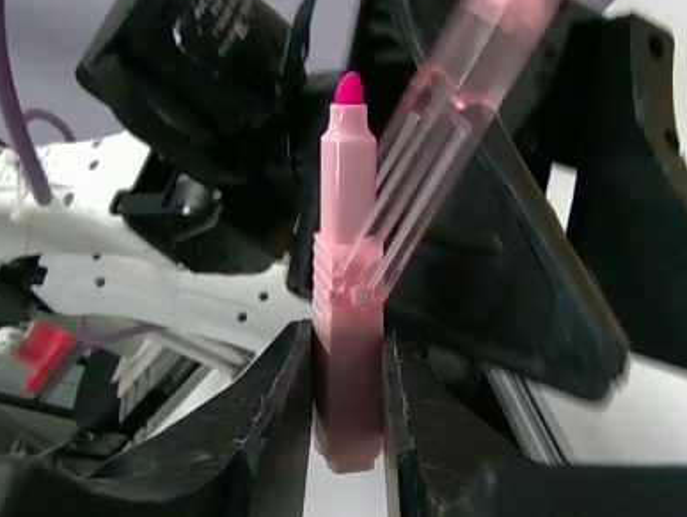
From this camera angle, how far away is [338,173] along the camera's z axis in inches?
5.14

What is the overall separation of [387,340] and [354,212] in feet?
0.08

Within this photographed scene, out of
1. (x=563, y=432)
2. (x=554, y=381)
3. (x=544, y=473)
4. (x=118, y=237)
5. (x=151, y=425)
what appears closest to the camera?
(x=544, y=473)

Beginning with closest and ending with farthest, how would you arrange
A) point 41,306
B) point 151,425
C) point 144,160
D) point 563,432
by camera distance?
point 144,160, point 563,432, point 41,306, point 151,425

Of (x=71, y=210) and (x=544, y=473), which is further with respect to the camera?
(x=71, y=210)

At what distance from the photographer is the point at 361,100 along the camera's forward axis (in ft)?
0.43

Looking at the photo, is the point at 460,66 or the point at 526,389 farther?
the point at 526,389

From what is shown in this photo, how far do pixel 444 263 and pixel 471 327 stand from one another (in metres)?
0.02

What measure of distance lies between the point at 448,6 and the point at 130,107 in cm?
12.1

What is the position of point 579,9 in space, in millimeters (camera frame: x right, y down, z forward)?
(72, -76, 208)

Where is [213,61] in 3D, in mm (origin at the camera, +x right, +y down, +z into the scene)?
(-42, -64, 228)

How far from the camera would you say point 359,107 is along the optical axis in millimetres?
129

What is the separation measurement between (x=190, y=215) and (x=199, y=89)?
3.40 inches

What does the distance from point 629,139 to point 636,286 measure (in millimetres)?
43

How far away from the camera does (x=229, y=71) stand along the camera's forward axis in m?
0.23

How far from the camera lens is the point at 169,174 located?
330 millimetres

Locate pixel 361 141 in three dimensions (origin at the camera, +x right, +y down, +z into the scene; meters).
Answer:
(0.003, -0.022, 0.129)

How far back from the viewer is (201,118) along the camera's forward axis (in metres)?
0.24

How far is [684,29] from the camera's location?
54.8 centimetres

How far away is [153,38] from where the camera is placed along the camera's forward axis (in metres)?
0.22

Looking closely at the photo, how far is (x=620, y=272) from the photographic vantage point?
191mm

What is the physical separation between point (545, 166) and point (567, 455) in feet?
0.98

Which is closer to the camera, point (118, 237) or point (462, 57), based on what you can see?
point (462, 57)
